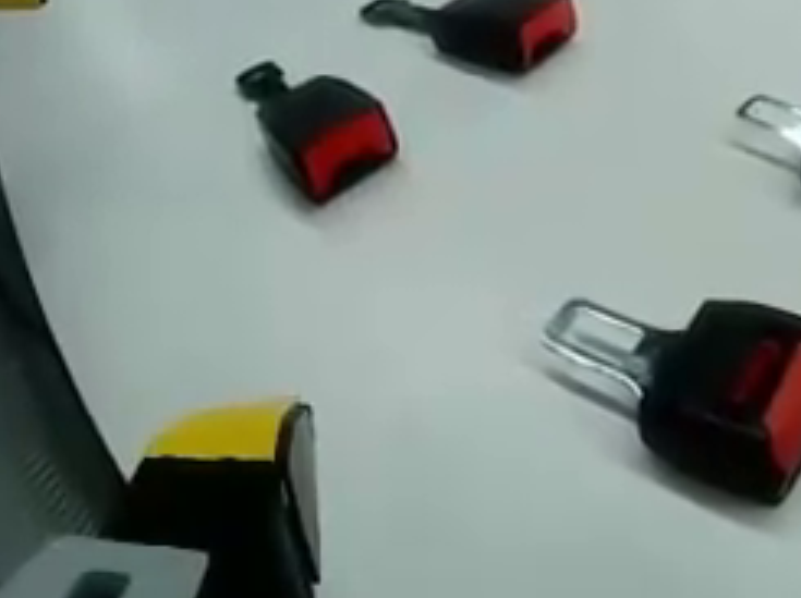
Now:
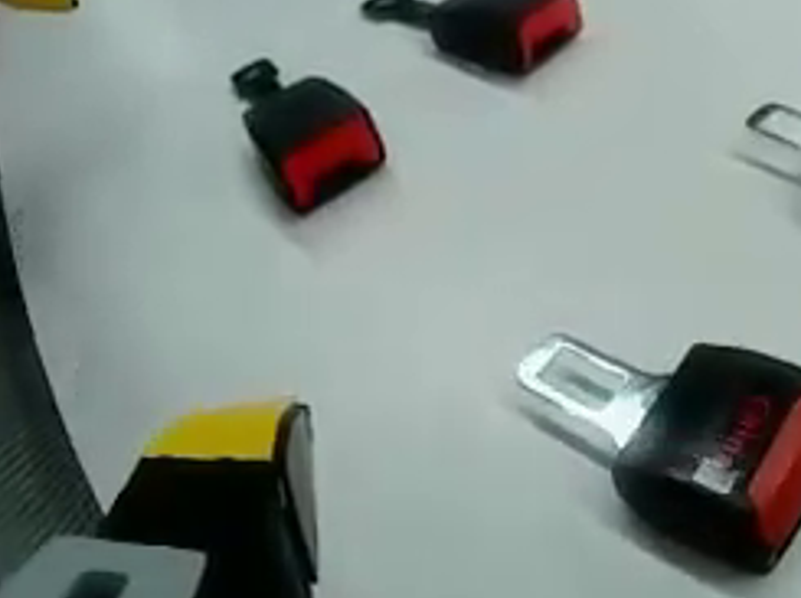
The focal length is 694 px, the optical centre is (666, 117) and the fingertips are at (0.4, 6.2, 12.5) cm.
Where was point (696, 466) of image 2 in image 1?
[714, 404]
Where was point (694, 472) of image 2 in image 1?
[712, 410]
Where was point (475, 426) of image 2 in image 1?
[499, 386]
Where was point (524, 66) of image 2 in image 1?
[524, 66]
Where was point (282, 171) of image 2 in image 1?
[302, 163]
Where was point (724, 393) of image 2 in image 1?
[735, 341]
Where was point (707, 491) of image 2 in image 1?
[725, 426]
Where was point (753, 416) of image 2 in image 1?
[764, 357]
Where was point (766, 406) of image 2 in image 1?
[775, 348]
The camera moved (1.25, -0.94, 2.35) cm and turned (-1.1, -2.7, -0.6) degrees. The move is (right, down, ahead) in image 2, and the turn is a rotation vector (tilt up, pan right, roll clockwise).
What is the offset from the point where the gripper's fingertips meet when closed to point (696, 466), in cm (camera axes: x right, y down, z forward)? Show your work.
In image 1: (714, 404)
Lens distortion: too large to triangulate
Depth by eye ≈ 14.5 cm
Right of the camera ≈ 0.7 cm
Down from the camera ≈ 8.0 cm
Offset = (right, down, depth) - fingertips = (0.7, 8.0, 14.5) - (0.4, 6.2, 12.5) = (0.3, 1.8, 2.0) cm
Between the fingers? no
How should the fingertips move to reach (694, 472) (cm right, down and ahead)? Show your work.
In image 1: (712, 410)
Lens distortion: too large to triangulate
Depth by eye ≈ 14.4 cm
Right of the camera ≈ 0.6 cm
Down from the camera ≈ 8.1 cm
Offset = (right, down, depth) - fingertips = (0.6, 8.1, 14.4) - (0.4, 6.2, 12.5) = (0.2, 1.9, 1.9) cm
Between the fingers? no
